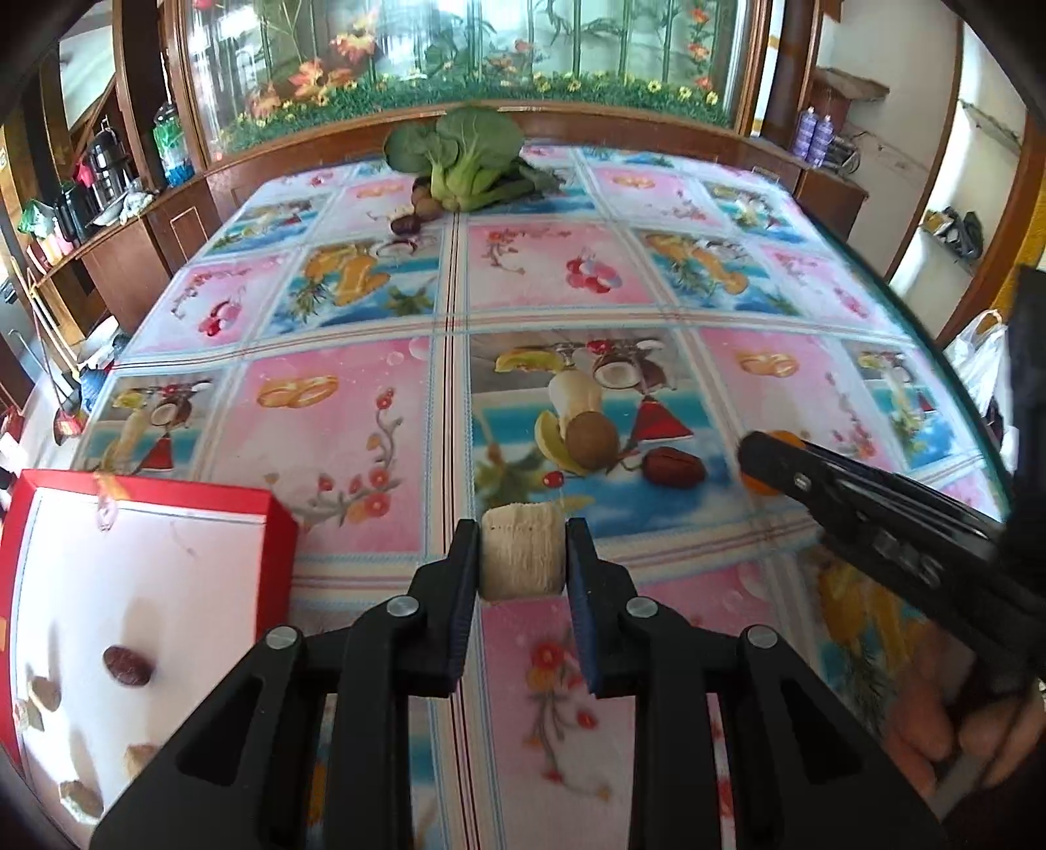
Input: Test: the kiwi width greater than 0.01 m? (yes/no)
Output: Yes
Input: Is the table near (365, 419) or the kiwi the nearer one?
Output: From the camera's viewpoint, the closer of the table and the kiwi is the kiwi.
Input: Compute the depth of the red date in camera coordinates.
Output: The image puts the red date at a depth of 0.166 m.
